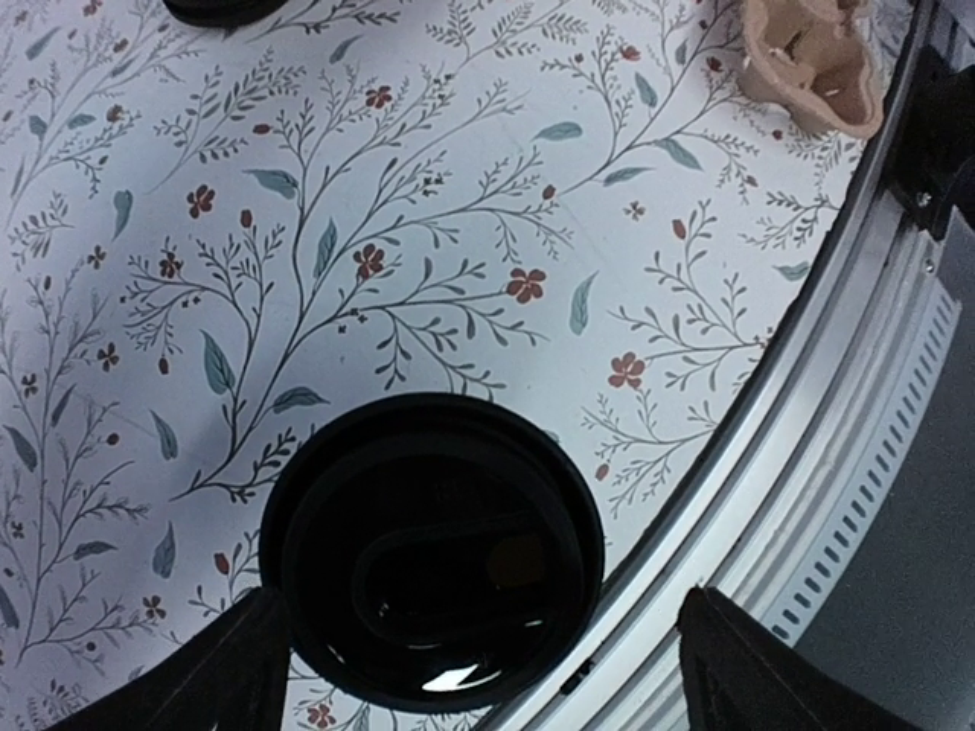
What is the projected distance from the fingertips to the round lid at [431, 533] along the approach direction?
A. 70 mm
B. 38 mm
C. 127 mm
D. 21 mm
D. 21 mm
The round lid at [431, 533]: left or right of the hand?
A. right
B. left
B. left
